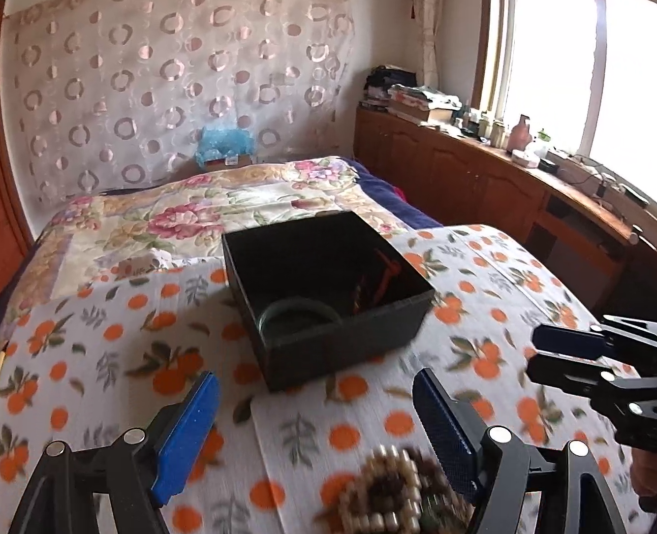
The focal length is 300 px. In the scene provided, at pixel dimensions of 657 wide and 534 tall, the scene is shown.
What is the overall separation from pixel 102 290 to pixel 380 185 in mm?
1204

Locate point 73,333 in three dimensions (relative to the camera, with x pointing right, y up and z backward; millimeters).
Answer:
(-240, -56, -205)

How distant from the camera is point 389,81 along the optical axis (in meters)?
1.77

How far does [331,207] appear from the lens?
1.09 m

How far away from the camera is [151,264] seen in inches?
21.63

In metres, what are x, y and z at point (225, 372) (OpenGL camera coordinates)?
(-0.075, -0.076, -0.202)

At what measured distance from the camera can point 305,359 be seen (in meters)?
0.18

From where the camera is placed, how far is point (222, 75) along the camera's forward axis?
5.098 feet

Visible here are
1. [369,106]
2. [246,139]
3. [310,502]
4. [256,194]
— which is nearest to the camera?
[310,502]

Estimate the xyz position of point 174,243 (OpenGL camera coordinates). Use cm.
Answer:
(-46.2, 7.8, -82.9)

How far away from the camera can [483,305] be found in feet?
0.94

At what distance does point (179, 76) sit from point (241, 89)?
1.383ft

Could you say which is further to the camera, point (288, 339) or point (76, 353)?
point (76, 353)

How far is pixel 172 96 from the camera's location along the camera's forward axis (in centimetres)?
147.2

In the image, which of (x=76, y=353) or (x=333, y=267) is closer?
(x=76, y=353)

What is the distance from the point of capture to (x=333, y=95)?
191.5 centimetres

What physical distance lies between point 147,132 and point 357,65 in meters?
1.49

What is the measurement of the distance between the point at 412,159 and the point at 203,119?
1335mm

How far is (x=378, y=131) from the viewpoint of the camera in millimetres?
1941

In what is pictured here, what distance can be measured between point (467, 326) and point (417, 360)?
0.07 meters

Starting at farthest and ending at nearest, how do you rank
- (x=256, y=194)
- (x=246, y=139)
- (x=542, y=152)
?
(x=246, y=139) → (x=542, y=152) → (x=256, y=194)

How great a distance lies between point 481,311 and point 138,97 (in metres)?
2.00

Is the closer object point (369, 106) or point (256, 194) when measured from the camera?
point (256, 194)
